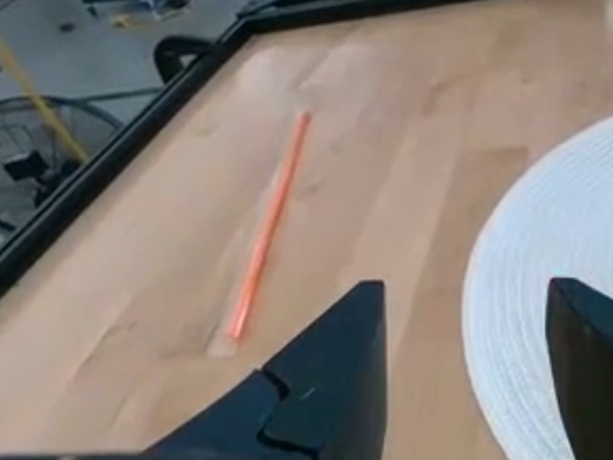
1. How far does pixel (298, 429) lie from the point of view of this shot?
From the lens, pixel (298, 429) is about 2.5 inches away.
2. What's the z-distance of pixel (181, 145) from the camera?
From where the picture was taken, pixel (181, 145) is about 24.5 inches away.
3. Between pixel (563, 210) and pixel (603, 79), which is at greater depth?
Ranking pixel (563, 210) and pixel (603, 79) by depth, the farther comes out as pixel (603, 79).
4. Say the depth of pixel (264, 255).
The estimated depth of pixel (264, 255) from the camera is 17.6 inches.
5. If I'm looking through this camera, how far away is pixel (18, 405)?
From the viewpoint of this photo, pixel (18, 405) is 16.2 inches away.
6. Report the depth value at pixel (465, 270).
From where the picture was taken, pixel (465, 270) is about 14.6 inches away.
